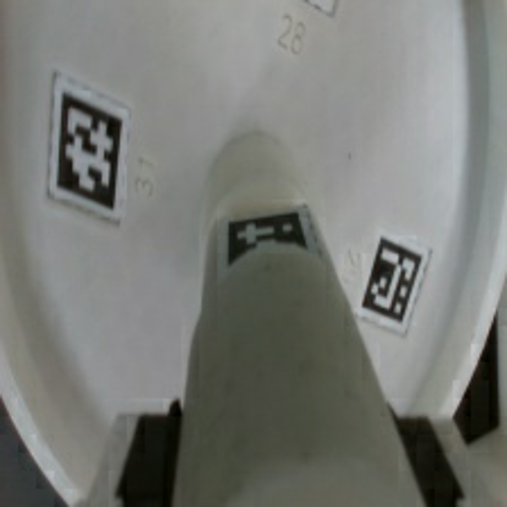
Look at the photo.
Quick check: the black-and-white square tag at <91, 130> wider than 4 cm?
No.
What depth would a depth sensor at the camera report for the black-and-white square tag at <91, 130>, in cm? Just the number.
12.6
